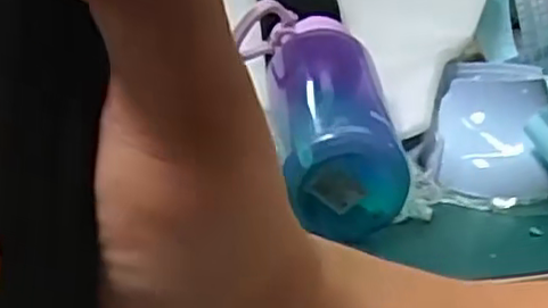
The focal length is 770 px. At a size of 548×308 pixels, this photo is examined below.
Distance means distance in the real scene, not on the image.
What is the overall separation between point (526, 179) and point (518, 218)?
4.8 cm

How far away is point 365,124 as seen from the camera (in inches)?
19.08

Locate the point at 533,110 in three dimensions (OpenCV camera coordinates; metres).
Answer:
(0.199, -0.033, 0.579)

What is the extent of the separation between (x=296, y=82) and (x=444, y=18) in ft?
0.933

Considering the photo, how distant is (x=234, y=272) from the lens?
0.155 m

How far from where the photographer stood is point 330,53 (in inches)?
24.21

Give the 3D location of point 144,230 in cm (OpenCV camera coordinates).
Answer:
(-2.4, 1.5, 14.7)

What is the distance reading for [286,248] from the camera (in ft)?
0.537

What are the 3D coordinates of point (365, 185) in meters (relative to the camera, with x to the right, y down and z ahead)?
(0.060, 0.021, 0.498)

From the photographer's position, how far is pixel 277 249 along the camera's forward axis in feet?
0.530

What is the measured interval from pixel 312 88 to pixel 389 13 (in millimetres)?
253

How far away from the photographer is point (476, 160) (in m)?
0.600

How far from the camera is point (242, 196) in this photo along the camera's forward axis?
15.0 cm

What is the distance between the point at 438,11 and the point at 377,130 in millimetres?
389

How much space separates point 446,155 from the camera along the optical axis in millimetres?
615

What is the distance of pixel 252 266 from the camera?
0.518 ft
